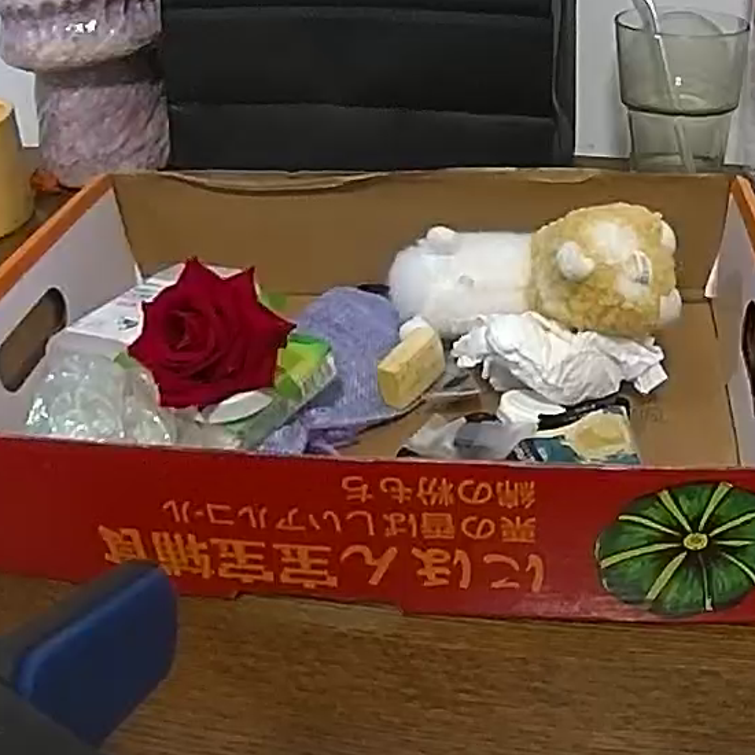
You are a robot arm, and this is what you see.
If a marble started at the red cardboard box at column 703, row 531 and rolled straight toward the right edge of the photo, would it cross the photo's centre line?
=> No.
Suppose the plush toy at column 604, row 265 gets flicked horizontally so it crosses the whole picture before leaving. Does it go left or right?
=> Left.
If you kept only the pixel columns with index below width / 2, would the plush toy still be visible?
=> No.
